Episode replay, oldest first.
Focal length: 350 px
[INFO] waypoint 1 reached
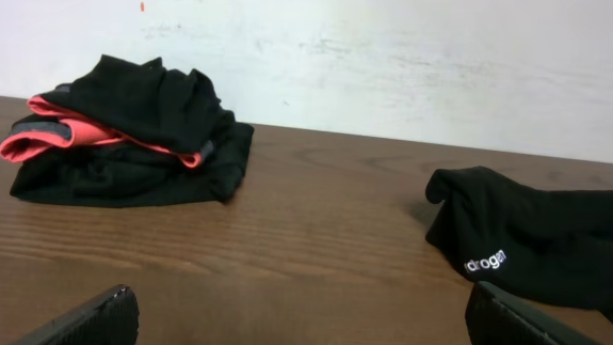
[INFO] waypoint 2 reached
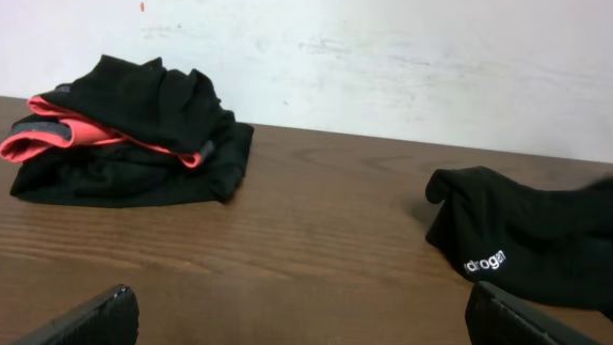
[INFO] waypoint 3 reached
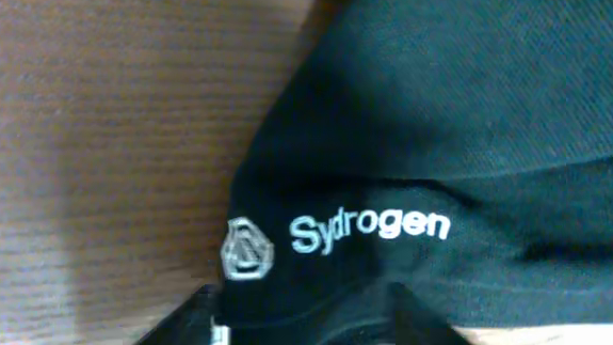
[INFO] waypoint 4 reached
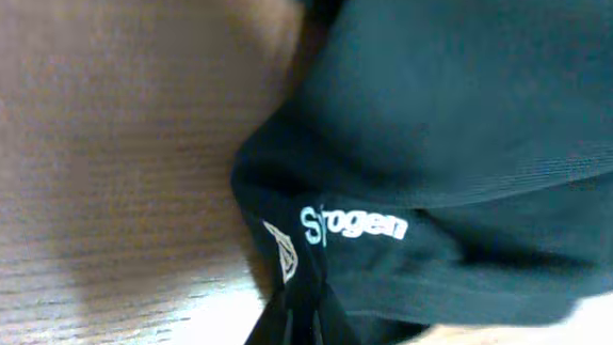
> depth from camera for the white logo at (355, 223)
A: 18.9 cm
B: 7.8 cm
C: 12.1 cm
C: 12.1 cm
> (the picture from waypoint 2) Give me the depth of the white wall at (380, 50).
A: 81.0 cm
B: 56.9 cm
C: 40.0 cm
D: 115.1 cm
B: 56.9 cm
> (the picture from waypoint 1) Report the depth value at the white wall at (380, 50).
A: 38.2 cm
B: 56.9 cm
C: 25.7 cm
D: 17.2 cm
B: 56.9 cm
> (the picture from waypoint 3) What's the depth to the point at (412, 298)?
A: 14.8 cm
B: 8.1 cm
B: 8.1 cm
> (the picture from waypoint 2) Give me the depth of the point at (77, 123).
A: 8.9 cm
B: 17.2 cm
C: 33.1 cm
C: 33.1 cm
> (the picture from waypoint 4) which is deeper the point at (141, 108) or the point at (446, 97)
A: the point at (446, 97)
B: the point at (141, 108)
A: the point at (446, 97)
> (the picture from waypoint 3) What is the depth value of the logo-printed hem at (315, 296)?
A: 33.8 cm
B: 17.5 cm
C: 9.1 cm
C: 9.1 cm
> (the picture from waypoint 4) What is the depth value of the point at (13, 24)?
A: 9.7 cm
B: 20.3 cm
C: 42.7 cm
A: 9.7 cm
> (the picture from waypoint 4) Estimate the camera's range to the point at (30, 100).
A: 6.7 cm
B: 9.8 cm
B: 9.8 cm
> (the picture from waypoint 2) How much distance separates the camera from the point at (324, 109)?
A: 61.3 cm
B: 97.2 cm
A: 61.3 cm
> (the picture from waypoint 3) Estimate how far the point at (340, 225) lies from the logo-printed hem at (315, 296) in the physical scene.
2.0 cm
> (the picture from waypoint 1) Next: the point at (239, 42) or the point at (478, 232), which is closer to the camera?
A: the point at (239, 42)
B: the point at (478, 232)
B: the point at (478, 232)
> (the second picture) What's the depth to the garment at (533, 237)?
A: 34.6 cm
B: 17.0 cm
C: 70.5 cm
A: 34.6 cm
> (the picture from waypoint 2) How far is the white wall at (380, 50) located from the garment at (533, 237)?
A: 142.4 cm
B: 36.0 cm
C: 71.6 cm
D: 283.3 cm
B: 36.0 cm
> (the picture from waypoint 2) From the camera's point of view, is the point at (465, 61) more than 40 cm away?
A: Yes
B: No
A: Yes
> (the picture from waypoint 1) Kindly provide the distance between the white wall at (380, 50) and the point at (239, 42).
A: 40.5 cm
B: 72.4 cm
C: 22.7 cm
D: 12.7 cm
C: 22.7 cm
